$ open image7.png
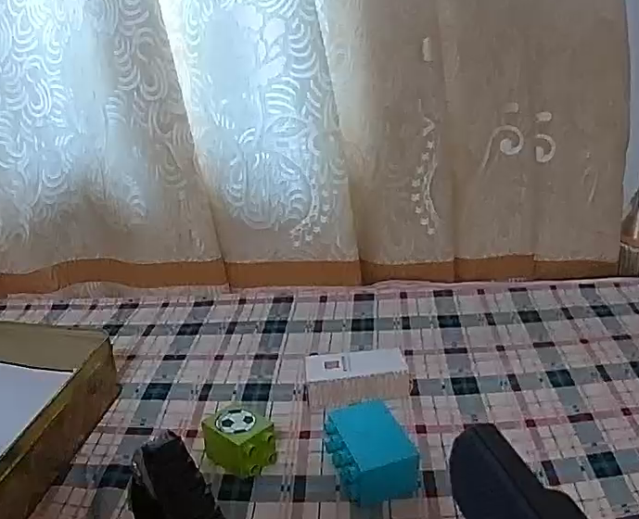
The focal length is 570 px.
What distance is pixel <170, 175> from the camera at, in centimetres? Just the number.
57.5
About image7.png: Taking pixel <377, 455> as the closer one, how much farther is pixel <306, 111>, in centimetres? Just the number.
21.7
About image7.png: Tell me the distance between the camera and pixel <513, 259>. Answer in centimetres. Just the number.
61.6
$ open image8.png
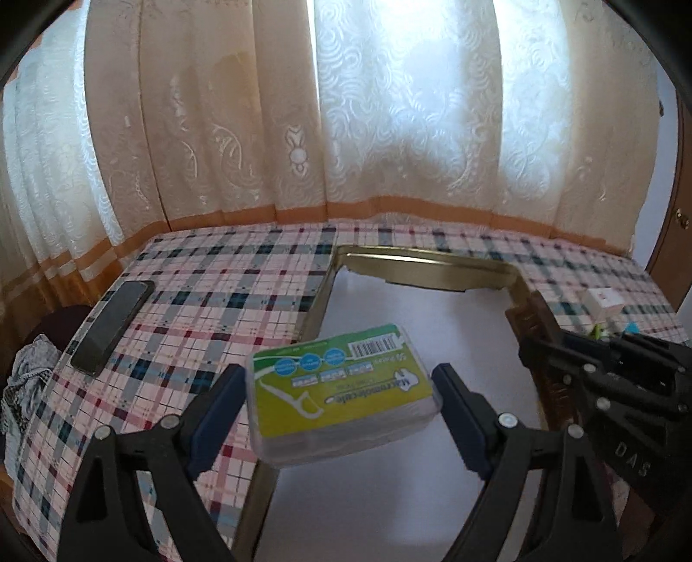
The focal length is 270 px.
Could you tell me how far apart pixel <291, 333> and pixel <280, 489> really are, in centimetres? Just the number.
14.6
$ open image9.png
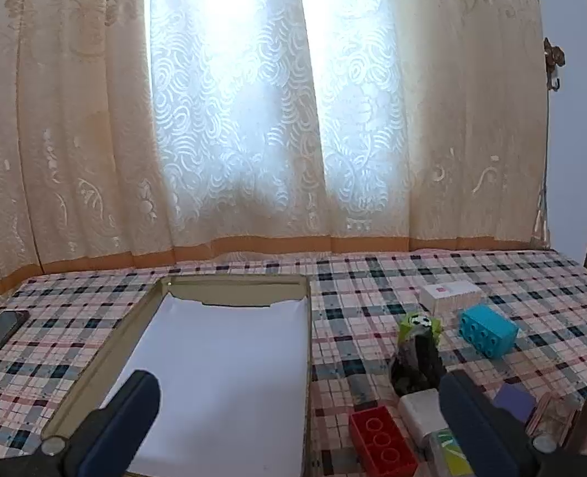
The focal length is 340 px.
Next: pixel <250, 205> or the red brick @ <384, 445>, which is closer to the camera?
red brick @ <384, 445>
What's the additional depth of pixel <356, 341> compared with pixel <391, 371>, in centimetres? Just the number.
8.6
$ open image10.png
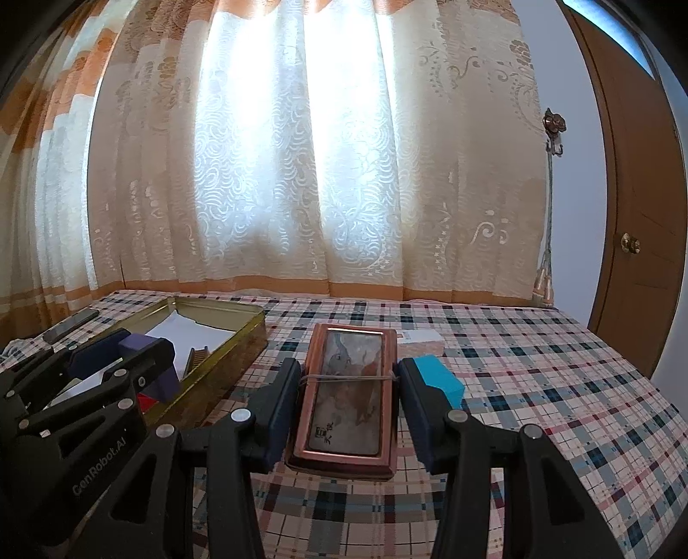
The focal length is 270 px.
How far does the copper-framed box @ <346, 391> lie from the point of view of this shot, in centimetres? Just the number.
10.5
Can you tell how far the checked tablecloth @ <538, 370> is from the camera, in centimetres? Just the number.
28.2
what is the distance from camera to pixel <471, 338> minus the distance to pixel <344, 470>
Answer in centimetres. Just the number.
29.8
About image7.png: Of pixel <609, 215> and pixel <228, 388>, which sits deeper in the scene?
pixel <609, 215>
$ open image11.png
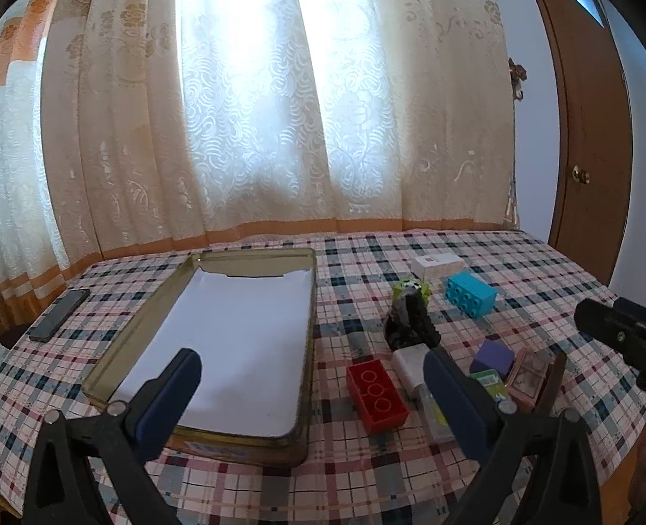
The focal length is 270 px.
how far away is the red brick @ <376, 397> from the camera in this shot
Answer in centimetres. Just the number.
19.4
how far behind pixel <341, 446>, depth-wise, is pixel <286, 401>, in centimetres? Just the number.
3.6
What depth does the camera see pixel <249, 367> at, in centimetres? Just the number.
24.5
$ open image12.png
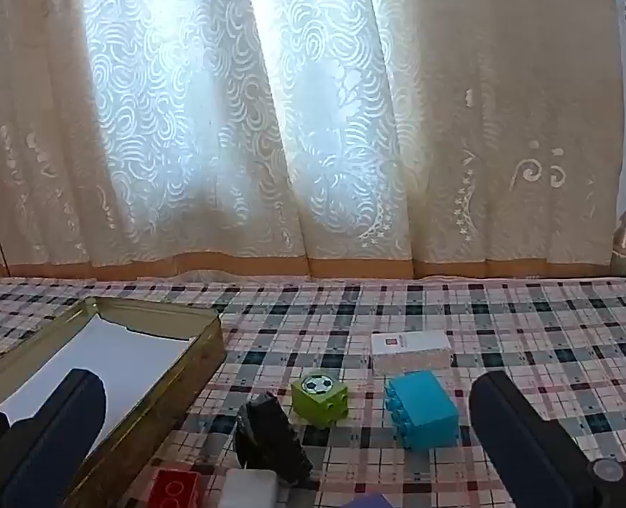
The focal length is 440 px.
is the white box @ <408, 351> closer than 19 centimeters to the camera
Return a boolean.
False
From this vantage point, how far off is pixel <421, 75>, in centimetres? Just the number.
50.8
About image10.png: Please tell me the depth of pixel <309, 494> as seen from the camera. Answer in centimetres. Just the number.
14.9
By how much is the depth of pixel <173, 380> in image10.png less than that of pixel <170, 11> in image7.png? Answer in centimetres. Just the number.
37.4
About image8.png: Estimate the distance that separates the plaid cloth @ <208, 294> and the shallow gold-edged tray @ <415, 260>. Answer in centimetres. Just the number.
24.6
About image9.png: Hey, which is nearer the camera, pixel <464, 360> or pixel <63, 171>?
pixel <464, 360>
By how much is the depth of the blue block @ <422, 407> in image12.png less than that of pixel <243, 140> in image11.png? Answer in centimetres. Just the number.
17.5
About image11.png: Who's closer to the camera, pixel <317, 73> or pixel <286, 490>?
pixel <286, 490>
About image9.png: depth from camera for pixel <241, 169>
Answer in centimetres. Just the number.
57.5
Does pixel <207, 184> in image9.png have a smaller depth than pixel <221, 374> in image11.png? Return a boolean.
False
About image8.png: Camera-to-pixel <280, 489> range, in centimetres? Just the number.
13.4
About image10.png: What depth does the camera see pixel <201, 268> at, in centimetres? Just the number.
52.9
